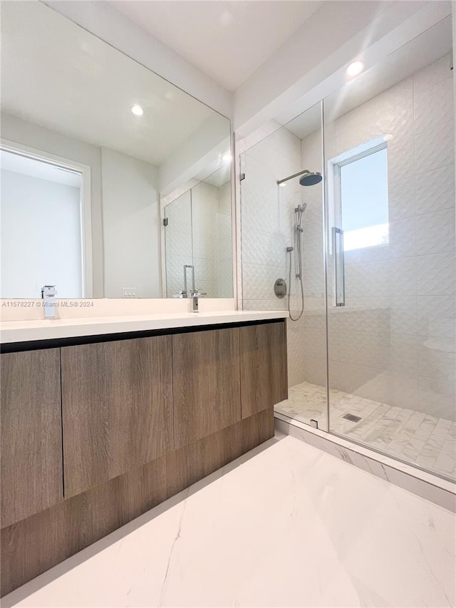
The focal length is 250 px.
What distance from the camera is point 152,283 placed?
1569 mm

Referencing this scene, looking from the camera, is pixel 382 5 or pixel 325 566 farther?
pixel 382 5

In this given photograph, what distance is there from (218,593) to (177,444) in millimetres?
449

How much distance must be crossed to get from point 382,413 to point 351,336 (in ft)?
1.90

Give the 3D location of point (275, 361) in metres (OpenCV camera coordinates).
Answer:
(0.29, 0.35, 1.51)

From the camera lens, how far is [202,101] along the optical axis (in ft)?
6.02

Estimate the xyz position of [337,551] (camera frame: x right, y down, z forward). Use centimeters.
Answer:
(39, 87, 87)

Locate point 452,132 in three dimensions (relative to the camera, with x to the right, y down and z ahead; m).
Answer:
(1.52, -1.15, 1.67)

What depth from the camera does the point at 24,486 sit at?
0.71 metres

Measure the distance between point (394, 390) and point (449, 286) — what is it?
2.73ft

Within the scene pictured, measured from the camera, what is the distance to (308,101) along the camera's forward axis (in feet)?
5.98

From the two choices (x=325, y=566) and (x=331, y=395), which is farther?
(x=331, y=395)

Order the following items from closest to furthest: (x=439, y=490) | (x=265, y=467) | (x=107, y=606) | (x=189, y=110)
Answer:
(x=107, y=606) → (x=439, y=490) → (x=265, y=467) → (x=189, y=110)

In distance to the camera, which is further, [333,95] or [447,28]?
[333,95]

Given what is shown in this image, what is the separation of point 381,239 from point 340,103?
1.08 m

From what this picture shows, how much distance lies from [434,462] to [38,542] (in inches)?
67.4

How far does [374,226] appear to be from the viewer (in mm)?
2002

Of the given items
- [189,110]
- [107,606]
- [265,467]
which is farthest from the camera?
[189,110]

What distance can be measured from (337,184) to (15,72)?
211 centimetres

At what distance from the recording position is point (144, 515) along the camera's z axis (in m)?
1.05

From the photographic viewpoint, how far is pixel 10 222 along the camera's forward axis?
3.67 ft

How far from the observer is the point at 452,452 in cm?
132

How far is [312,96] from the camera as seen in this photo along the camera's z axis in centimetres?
176
